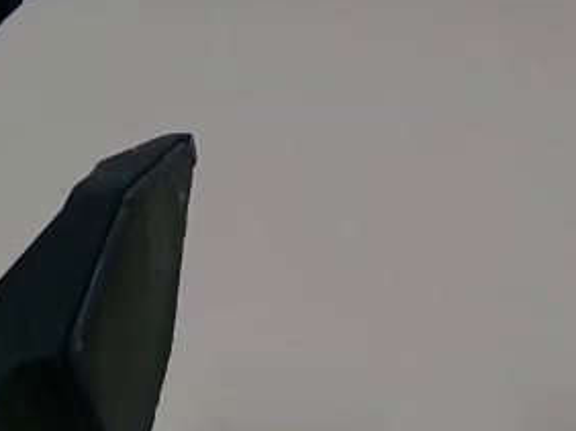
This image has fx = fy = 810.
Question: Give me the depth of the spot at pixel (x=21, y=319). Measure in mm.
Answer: 86 mm

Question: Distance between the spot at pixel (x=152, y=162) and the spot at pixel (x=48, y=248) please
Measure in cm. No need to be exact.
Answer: 2 cm

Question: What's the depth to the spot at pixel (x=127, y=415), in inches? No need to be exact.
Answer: 4 in

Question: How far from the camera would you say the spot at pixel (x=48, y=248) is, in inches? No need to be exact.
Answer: 4 in

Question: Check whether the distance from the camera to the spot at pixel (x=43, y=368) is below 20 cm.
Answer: yes

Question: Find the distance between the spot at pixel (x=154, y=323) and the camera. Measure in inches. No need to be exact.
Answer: 4 in

